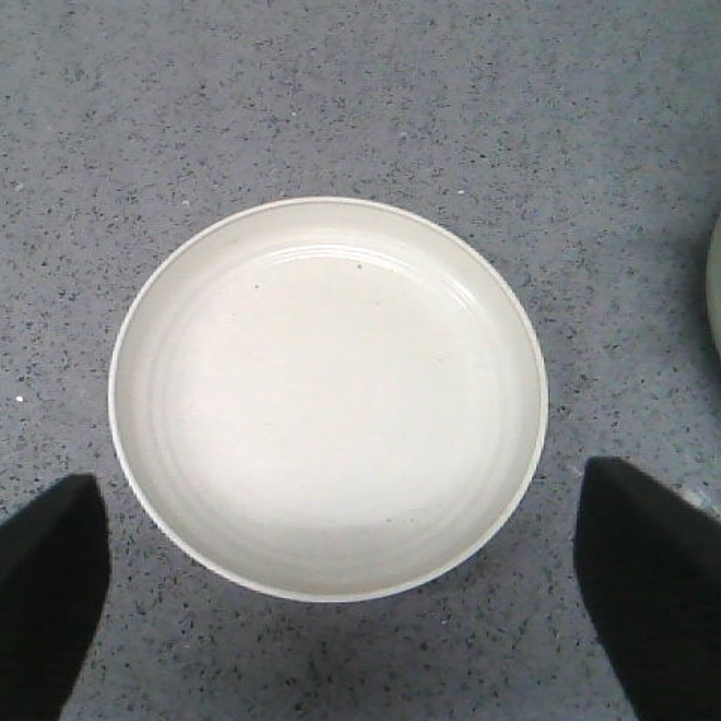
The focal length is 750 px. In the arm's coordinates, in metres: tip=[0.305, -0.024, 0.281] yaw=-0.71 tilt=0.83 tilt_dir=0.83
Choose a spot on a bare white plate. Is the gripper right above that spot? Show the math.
Bare white plate: at (329, 398)
Going straight down, the gripper lands at: (313, 622)
Offset right in the image ≈ 0.006 m
Offset up in the image ≈ 0.096 m
Image right, in the arm's axes = (cos(yaw), sin(yaw)) = (cos(-0.71), sin(-0.71)) = (0.758, -0.652)
Image up, in the arm's axes = (-sin(yaw), cos(yaw)) = (0.652, 0.758)
Move = offset right × image right + offset up × image up = 0.006 × (0.758, -0.652) + 0.096 × (0.652, 0.758) = (0.067, 0.069) m
Target = tip + move = (0.305, -0.024) + (0.067, 0.069) = (0.372, 0.045) m
Distance to move = √(0.067² + 0.069²) = 0.096 m
Lined up (within 0.02 m)? 0.096 ≥ 0.02, so no
